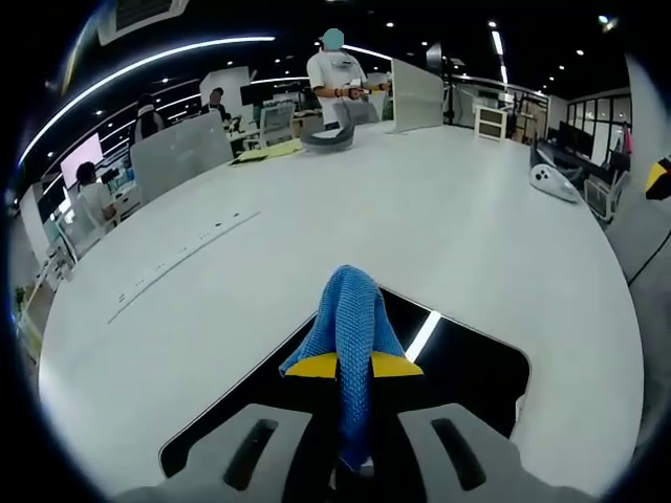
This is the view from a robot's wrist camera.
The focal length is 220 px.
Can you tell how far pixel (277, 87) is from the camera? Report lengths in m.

Roughly 4.392 m

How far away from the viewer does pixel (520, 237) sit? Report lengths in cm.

Roughly 21.9 cm

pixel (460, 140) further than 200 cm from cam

No

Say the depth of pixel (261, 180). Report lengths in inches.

Roughly 17.6 in

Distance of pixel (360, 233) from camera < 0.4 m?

Yes

